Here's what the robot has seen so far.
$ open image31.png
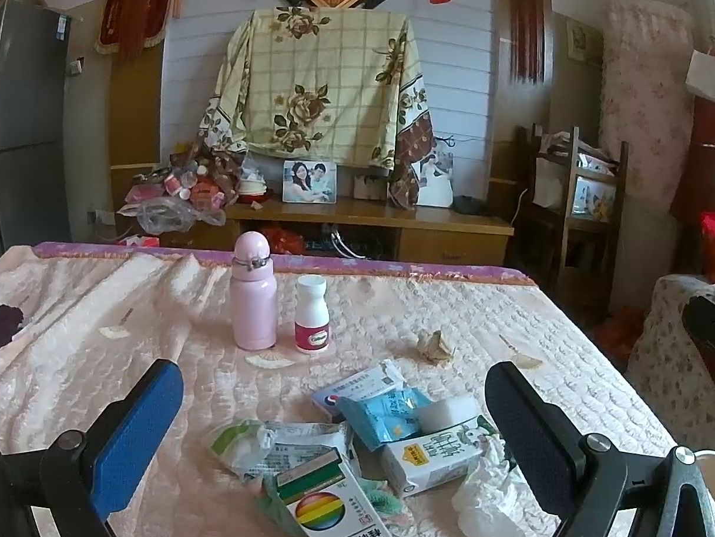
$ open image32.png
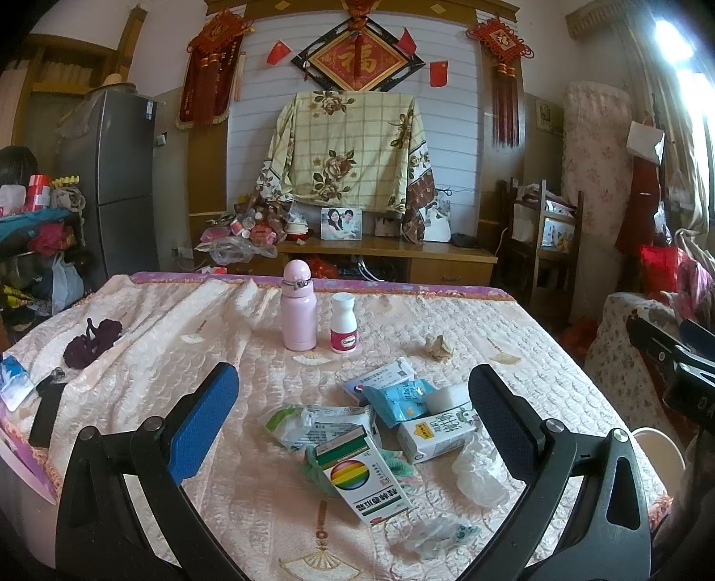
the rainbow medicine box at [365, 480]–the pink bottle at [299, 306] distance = 328 mm
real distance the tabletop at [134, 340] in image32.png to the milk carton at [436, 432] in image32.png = 564 mm
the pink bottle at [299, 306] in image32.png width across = 66 mm
